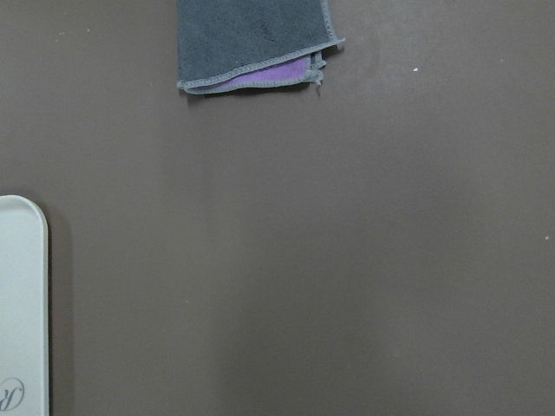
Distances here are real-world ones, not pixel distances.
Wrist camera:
* **the spot at column 1, row 298 to the spot at column 201, row 125 straight line:** 24 cm
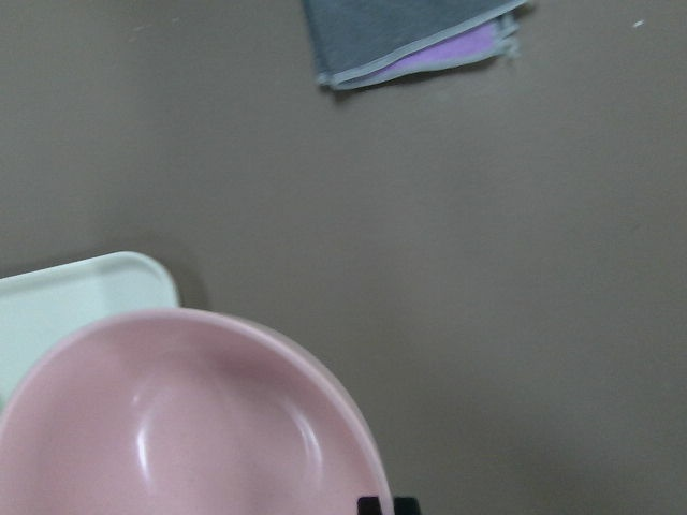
* **the spot at column 185, row 364 to the spot at column 523, row 475 straight line:** 22 cm
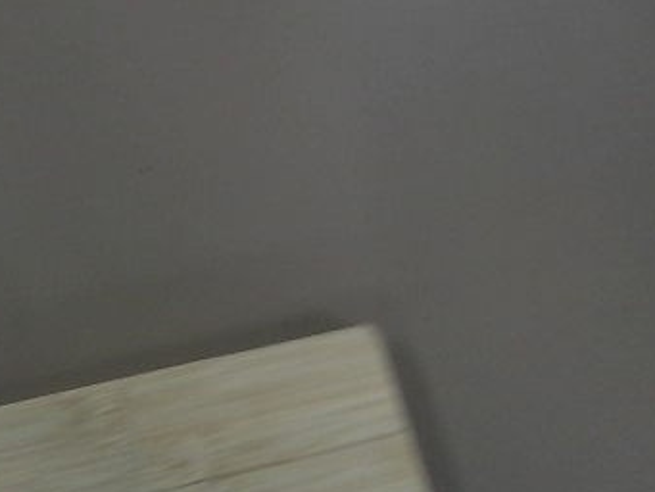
* **the spot at column 156, row 321 to the spot at column 419, row 275 straight line:** 9 cm
